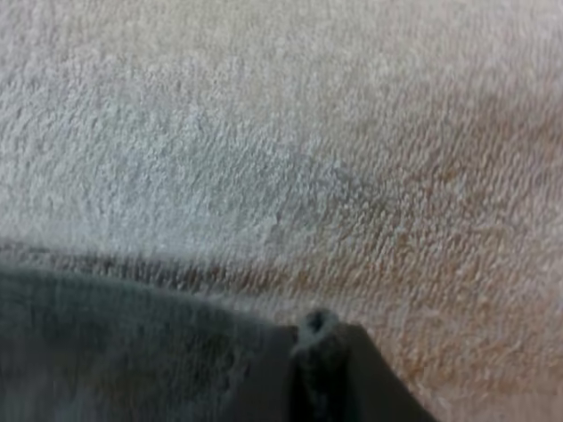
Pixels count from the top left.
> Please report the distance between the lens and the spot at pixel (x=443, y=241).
16.7 centimeters
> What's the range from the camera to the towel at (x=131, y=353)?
16.4 centimeters
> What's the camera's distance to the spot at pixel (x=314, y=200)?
17.1 centimeters
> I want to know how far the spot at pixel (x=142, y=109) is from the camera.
18.0 centimeters
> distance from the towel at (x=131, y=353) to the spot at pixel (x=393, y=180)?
9.6 centimeters
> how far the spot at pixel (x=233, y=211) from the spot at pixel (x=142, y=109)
4.6 centimeters
